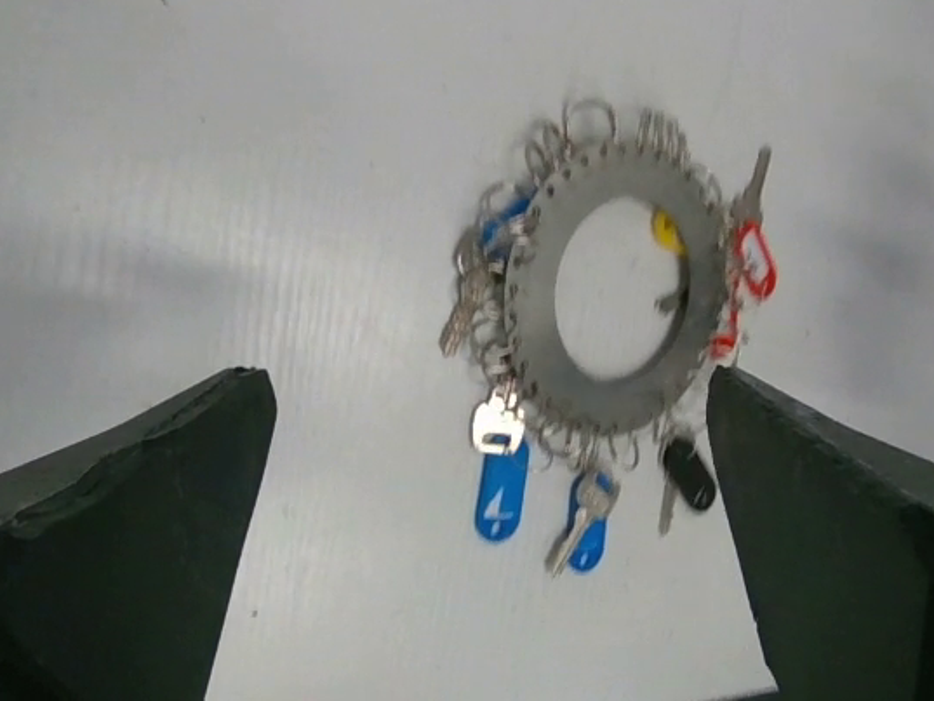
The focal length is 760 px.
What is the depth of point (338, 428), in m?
0.285
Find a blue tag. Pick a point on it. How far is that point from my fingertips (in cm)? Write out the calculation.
Where the fingertips would meet: pixel (484, 384), depth ≈ 14.9 cm
Blue tag: pixel (500, 494), depth ≈ 32.2 cm
Ahead = object depth − fingertip depth = 32.2 − 14.9 = 17.3 cm
Right of the fingertips ≈ 0.5 cm
Down from the fingertips ≈ 6.9 cm
Distance = √(ahead² + right² + down²) = √(17.3² + 0.5² + 6.9²) = 18.6 cm
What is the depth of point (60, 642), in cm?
7.9
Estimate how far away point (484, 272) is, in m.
0.314
